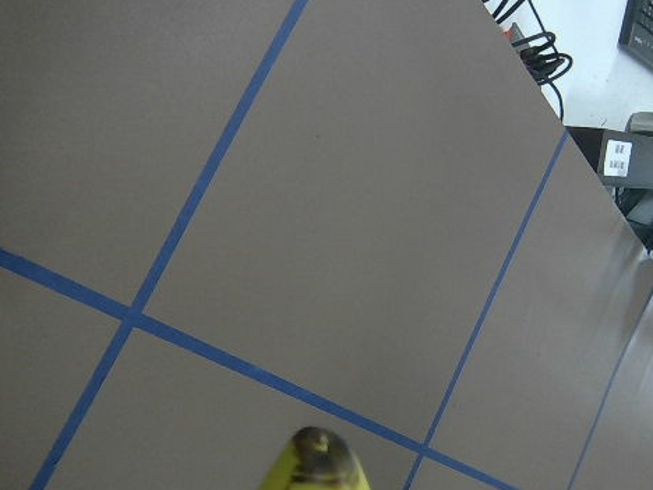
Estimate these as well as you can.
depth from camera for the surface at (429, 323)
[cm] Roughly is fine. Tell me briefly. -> Relative to the camera, the surface at (429, 323) sits at a depth of 66 centimetres.
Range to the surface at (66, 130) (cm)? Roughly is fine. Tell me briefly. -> The surface at (66, 130) appears at a camera distance of 37 centimetres.
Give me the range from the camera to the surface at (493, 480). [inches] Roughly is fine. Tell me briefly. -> The surface at (493, 480) sits 32 inches from the camera.
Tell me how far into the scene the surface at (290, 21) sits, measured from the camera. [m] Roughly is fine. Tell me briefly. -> Looking through the camera, the surface at (290, 21) is about 0.47 metres away.
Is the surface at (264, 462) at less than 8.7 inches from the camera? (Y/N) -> N
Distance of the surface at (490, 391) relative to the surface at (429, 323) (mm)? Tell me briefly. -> The surface at (429, 323) and the surface at (490, 391) are 166 millimetres apart.
